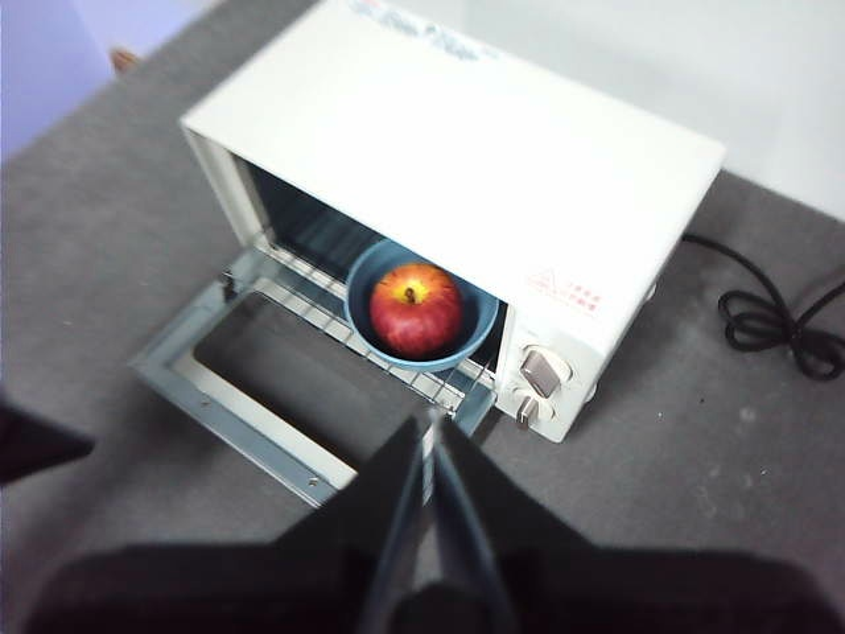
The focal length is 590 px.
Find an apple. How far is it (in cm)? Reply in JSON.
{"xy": [415, 303], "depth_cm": 44.7}
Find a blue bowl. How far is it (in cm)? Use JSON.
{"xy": [386, 254], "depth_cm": 47.0}
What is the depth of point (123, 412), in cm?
56.4
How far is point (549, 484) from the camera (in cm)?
52.5
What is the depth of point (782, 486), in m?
0.520
